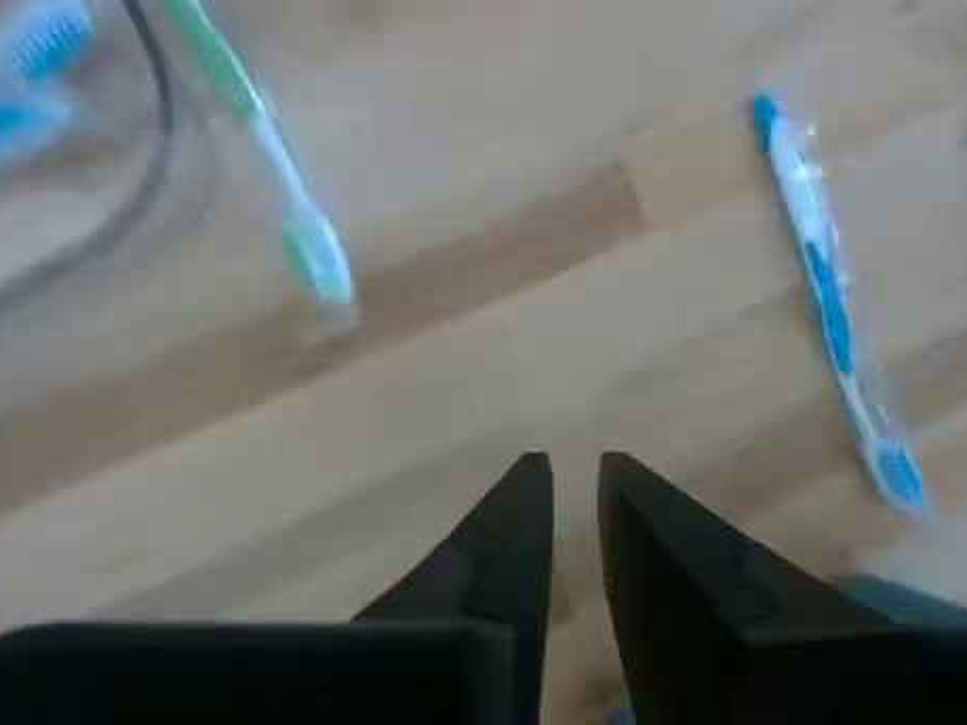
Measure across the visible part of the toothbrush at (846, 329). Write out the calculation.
Physical size ≈ 19.5 cm
Edge pixels: (768, 95), (907, 511)
Apparent size = √((907 − 768)² + (511 − 95)²) = 439 px
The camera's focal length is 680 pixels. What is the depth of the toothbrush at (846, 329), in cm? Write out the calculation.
Depth = focal length × physical size ÷ apparent size = 680 × 19.5 ÷ 439 = 30.2 cm
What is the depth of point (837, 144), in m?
0.279
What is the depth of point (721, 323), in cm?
27.7
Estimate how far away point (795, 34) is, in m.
0.269
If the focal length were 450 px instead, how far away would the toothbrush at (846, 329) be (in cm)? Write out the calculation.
Depth = focal length × physical size ÷ apparent size = 450 × 19.5 ÷ 439 = 20.0 cm
